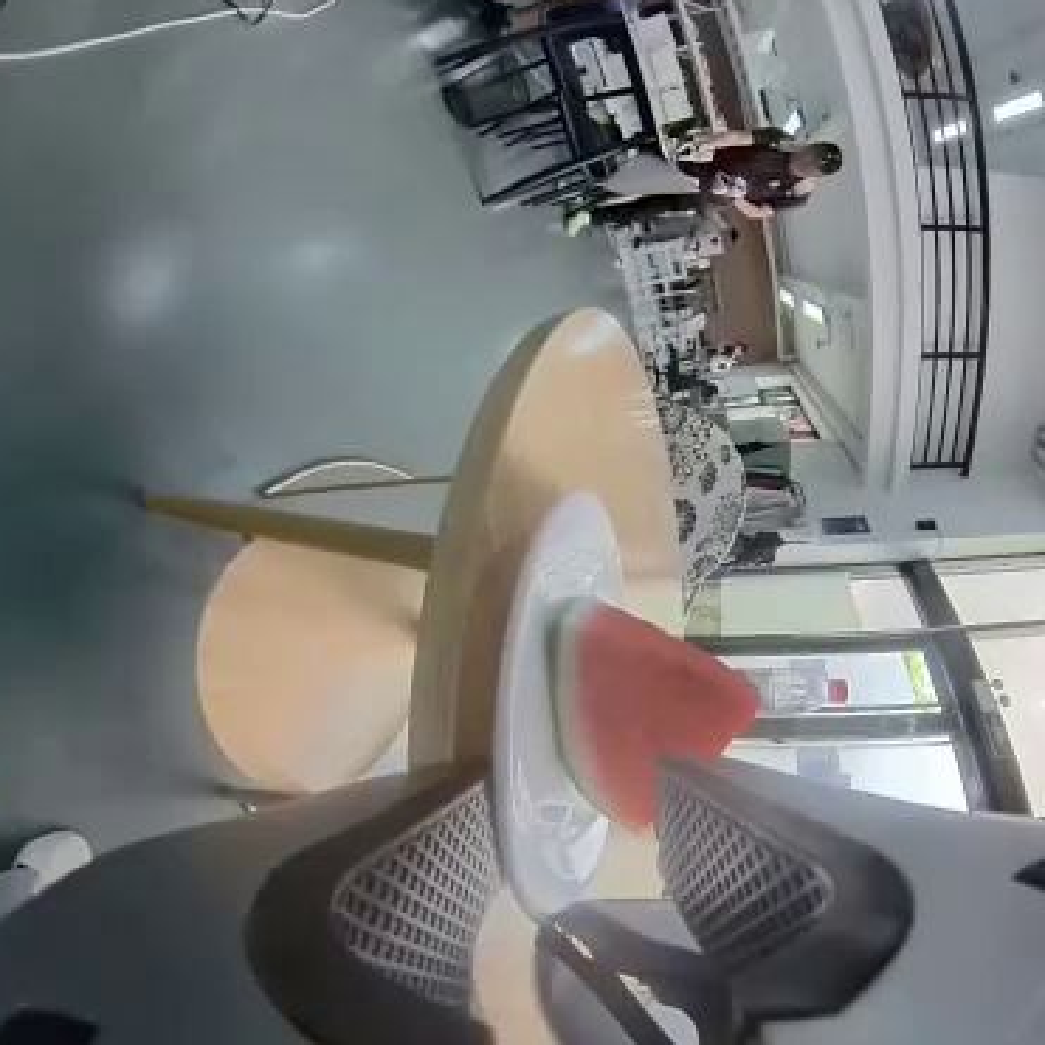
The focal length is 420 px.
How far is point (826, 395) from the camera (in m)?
4.697
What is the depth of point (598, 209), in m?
2.103
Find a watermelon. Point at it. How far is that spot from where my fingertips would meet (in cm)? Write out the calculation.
Where the fingertips would meet: at (618, 748), depth ≈ 11.0 cm
Watermelon: at (637, 705), depth ≈ 12.6 cm
Forward = object depth - fingertip depth = 12.6 - 11.0 = 1.6 cm
Right of the fingertips ≈ 0.7 cm
Down from the fingertips ≈ -0.6 cm
Straight-line distance = √(forward² + right² + down²) = √(1.6² + 0.7² + (-0.6)²) = 1.8 cm
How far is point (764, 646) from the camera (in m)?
3.189
